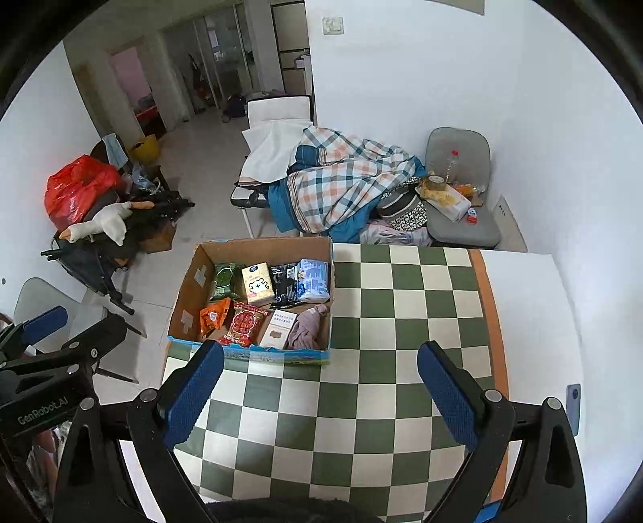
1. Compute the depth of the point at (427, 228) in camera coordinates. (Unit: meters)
Approx. 1.096m.
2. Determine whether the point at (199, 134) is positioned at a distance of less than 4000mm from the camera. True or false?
True.
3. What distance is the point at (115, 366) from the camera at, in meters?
Approx. 1.203m.
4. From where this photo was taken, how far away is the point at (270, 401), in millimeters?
Approx. 462mm.
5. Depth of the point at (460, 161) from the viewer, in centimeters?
Approx. 104.3cm.
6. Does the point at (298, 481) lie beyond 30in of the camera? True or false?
False.
